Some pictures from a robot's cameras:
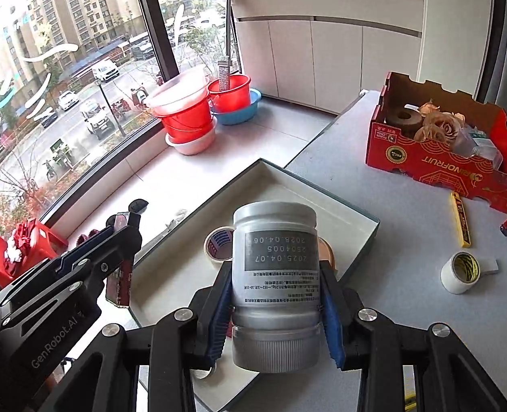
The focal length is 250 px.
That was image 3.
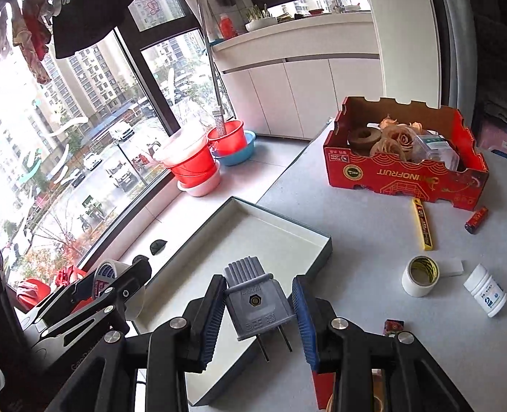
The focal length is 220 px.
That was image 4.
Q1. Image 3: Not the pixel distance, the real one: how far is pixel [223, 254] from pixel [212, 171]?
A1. That's roughly 101.0 cm.

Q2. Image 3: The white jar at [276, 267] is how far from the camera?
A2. Its depth is about 9.2 cm.

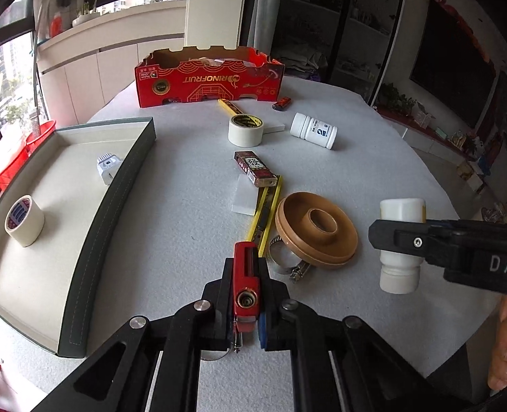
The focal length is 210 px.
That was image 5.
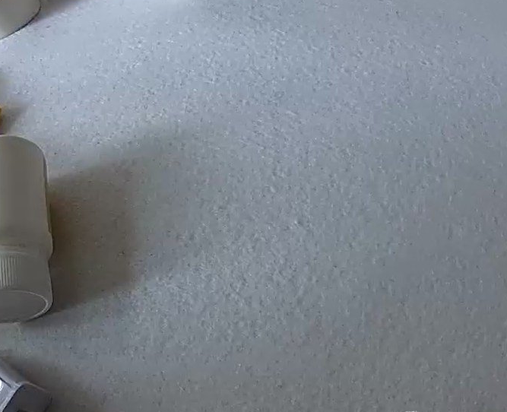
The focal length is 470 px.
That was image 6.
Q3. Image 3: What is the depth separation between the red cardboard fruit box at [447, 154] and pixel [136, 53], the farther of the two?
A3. Depth difference is 87.5 cm.

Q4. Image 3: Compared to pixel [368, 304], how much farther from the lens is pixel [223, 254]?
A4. 7.5 cm farther.

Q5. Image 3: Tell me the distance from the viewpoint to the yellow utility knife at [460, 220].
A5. About 26.8 cm.

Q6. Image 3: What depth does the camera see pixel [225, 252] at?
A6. Estimated at 32.5 cm.

